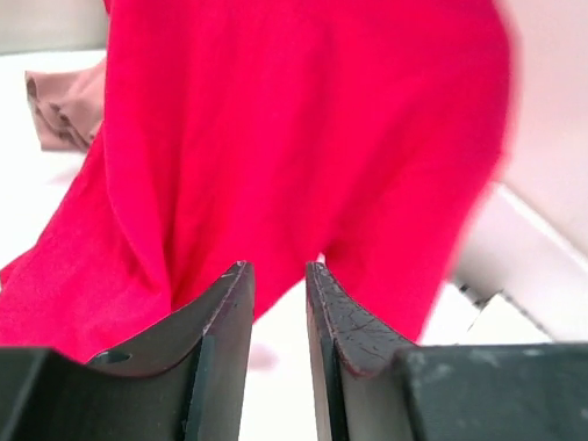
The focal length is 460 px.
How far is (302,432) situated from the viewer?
1.489 ft

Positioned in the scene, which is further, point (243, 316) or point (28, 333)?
point (28, 333)

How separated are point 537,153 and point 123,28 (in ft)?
1.73

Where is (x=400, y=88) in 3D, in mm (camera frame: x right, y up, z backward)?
(75, 93, -320)

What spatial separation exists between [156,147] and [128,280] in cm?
13.1

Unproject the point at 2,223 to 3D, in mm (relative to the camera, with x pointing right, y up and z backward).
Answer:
(-308, -3, -477)

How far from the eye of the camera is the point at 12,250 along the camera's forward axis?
462 millimetres

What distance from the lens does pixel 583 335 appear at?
659mm

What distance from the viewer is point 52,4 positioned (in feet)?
2.23

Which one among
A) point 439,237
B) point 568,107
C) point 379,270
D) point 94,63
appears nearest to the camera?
point 439,237

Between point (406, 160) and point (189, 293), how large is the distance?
9.87 inches

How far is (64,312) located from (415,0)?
39.0 centimetres

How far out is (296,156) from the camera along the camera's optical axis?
36.8 centimetres

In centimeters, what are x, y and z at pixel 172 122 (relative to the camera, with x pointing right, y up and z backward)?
(-11.5, 9.3, -43.1)

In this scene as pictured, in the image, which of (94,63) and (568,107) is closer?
(568,107)

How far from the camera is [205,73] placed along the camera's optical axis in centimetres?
40.8

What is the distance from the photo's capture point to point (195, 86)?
0.41 m

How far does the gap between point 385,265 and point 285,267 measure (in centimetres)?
9.6

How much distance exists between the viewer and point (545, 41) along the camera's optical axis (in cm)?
54.9

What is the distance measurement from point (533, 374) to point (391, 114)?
12.32 inches

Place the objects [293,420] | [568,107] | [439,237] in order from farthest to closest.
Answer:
[568,107] → [293,420] → [439,237]

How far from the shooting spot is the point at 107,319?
41.0cm

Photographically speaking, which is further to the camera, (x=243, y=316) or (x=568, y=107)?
(x=568, y=107)
